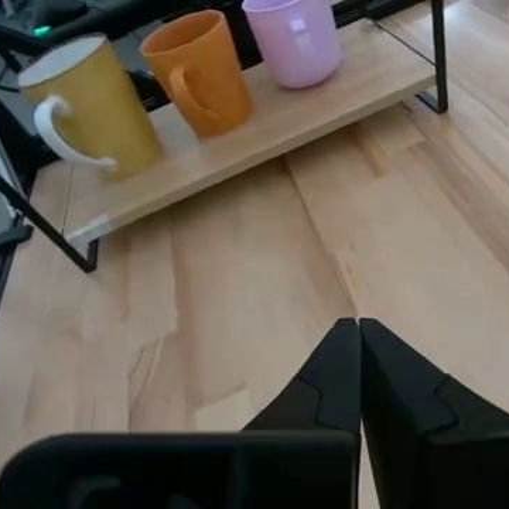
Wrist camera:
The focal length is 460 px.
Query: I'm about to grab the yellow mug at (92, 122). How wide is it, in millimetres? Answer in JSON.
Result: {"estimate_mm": 97}
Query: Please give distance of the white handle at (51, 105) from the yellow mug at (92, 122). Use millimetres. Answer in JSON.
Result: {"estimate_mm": 38}
